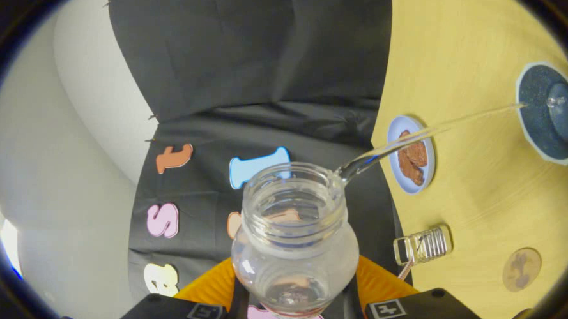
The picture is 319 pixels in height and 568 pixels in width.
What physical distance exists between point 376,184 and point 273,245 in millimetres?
700

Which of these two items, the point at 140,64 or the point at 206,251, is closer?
the point at 206,251

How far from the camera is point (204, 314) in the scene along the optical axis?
0.058 m

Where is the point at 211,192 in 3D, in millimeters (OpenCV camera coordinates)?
(-317, 163, 867)

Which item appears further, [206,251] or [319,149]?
[319,149]

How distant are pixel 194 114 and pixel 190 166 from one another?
0.478 metres

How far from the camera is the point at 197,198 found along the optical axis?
0.871 metres

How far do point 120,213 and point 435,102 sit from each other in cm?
291.8

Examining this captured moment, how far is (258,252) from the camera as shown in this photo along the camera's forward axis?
8.7 cm

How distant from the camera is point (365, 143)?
806 millimetres

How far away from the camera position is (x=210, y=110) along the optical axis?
4.059 ft

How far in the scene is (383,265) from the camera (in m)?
0.528

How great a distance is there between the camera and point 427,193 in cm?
36.7

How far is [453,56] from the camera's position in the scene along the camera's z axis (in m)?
0.202

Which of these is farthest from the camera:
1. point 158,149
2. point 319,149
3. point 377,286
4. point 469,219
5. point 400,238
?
point 158,149

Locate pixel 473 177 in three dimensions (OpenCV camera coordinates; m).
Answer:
(0.285, 0.026, 0.220)

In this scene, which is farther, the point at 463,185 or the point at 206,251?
the point at 206,251

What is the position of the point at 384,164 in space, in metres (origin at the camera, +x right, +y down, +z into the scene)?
(0.318, 0.014, 0.608)

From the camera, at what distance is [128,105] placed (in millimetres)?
1335

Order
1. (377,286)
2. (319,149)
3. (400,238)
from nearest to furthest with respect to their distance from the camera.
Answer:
(377,286)
(400,238)
(319,149)

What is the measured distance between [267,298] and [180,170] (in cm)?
108.0

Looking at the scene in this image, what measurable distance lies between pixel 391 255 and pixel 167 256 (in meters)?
0.892

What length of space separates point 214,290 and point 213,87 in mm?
1207
